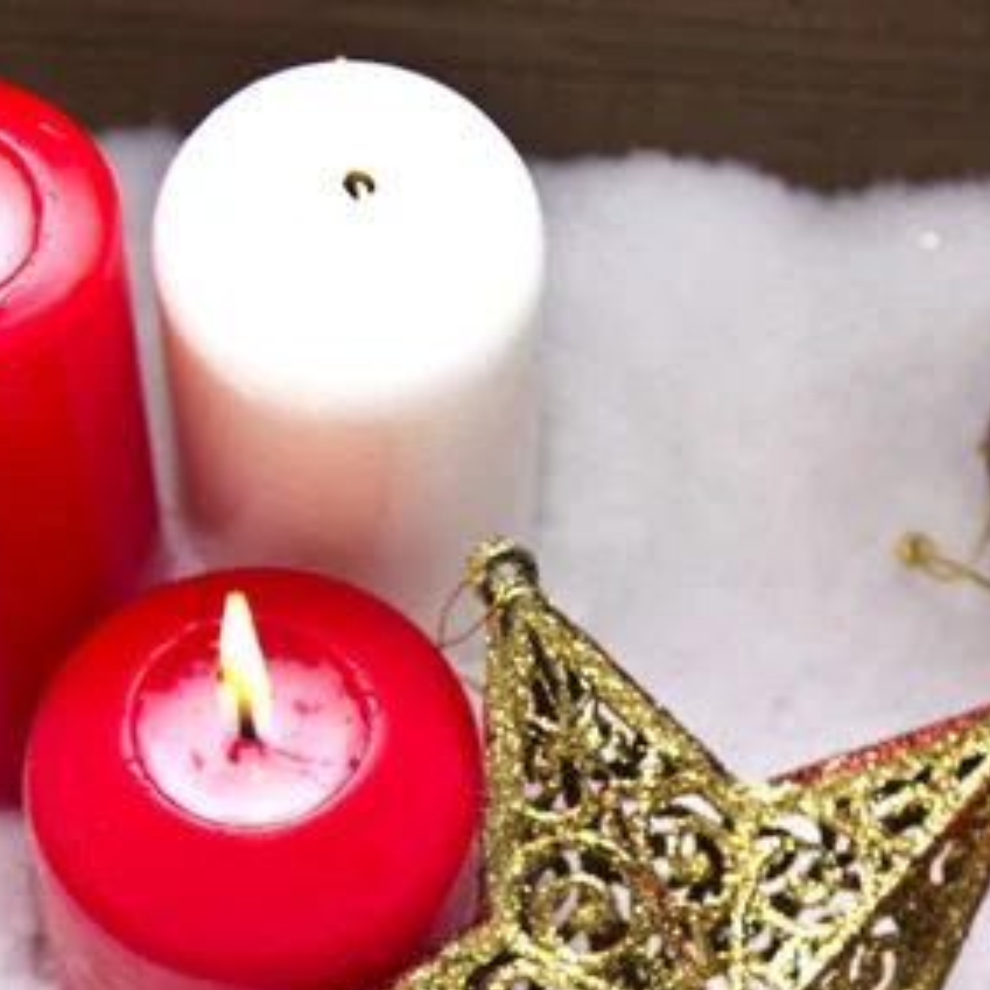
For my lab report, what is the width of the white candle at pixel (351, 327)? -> 5.6 cm, roughly.
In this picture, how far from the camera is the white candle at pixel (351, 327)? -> Around 65.6 cm.
